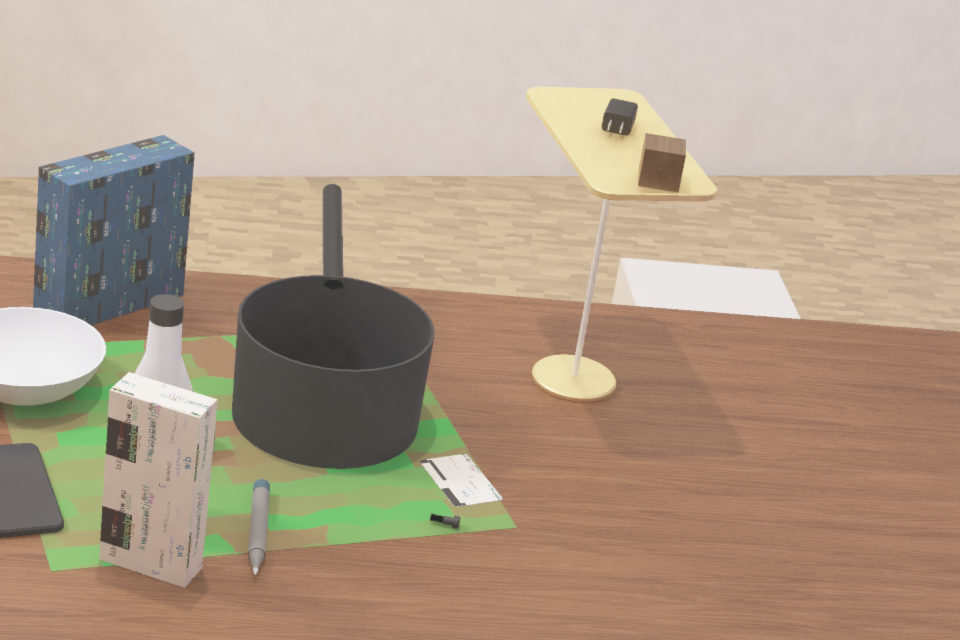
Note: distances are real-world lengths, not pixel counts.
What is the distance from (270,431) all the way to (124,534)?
0.25 metres

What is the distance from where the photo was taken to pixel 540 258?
4.57 meters

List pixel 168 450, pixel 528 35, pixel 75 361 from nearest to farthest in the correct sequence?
pixel 168 450
pixel 75 361
pixel 528 35

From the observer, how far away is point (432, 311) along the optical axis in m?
2.38

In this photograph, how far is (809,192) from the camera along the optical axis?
511.1cm

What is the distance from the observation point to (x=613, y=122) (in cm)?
214.6

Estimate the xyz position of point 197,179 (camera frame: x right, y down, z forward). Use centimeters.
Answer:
(-64.4, -32.0, 468.6)

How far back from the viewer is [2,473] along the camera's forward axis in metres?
1.95

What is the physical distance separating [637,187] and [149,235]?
56.0 centimetres

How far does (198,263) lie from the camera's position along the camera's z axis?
14.193 ft

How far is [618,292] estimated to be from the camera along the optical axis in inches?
136.58

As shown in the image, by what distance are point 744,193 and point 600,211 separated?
16.78 inches

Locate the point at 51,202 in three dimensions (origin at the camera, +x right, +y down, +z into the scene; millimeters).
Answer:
(-450, -123, 2160)

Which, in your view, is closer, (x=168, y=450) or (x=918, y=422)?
(x=168, y=450)

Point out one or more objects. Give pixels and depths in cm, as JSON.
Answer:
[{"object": "card", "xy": [460, 480], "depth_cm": 206.6}, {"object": "bolt", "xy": [446, 520], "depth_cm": 198.7}]

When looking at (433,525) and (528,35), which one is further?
(528,35)

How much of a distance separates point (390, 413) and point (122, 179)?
0.40 metres

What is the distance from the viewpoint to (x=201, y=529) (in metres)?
1.85
